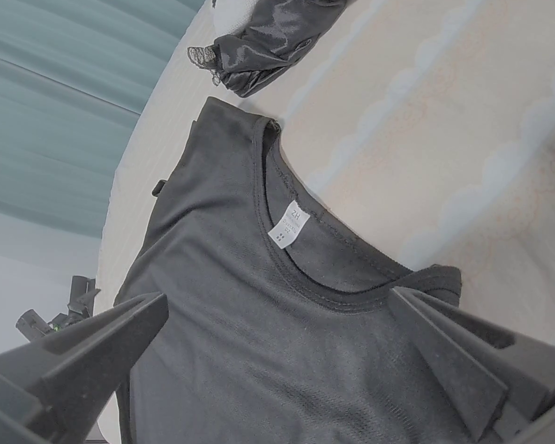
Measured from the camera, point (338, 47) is 0.165 m away.
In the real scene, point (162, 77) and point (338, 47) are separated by 1.084 m, point to point.
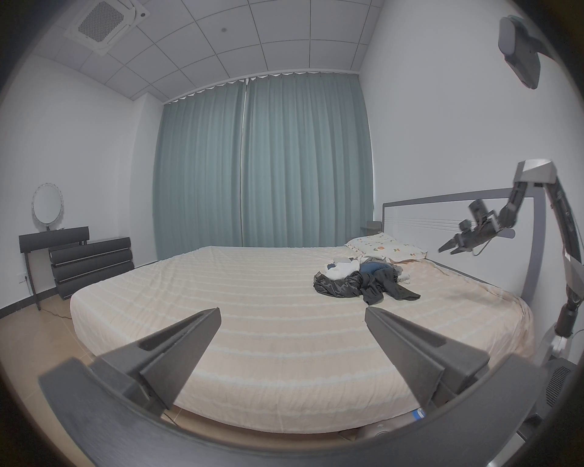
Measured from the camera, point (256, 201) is 1.958 m away.
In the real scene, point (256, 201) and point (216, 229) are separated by 0.685 m, point to point.
